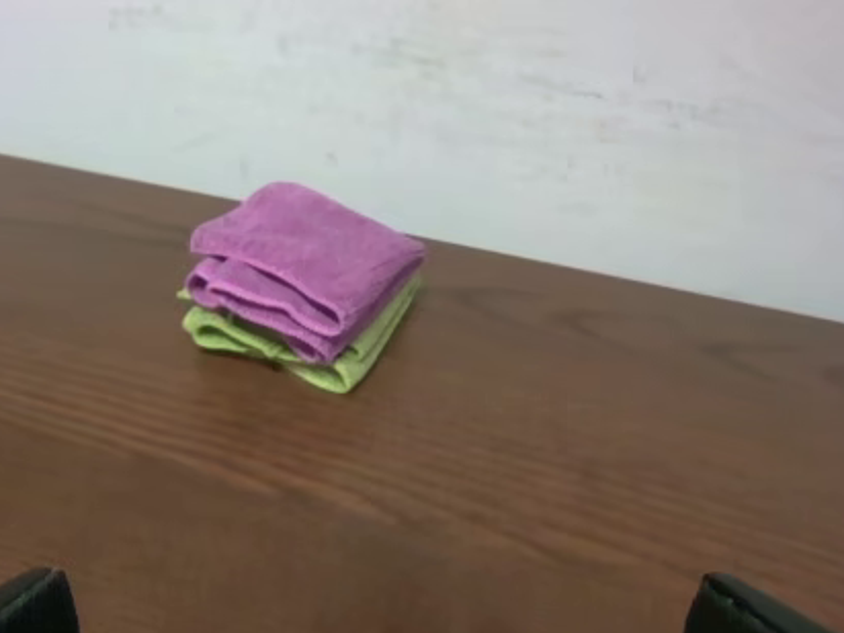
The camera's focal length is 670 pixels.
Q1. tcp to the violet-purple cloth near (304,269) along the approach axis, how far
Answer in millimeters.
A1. 297 millimeters ahead.

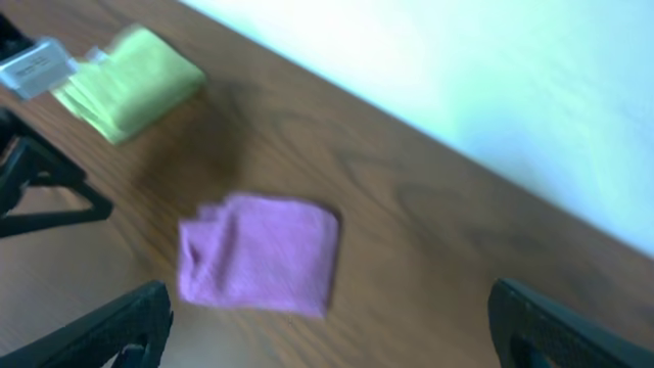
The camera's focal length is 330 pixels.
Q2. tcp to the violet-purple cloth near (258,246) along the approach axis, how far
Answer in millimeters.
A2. 213 millimeters ahead.

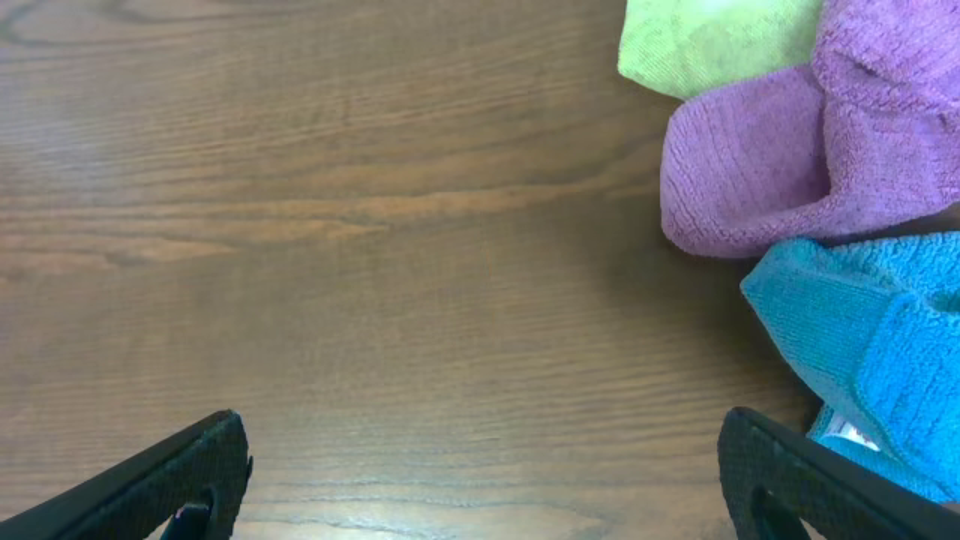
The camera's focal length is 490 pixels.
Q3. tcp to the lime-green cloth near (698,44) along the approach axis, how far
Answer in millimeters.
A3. 248 millimeters ahead.

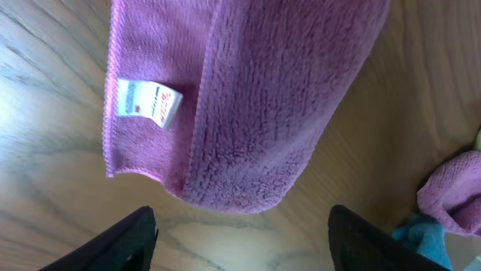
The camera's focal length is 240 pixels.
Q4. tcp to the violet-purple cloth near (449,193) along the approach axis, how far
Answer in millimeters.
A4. 180 millimeters ahead.

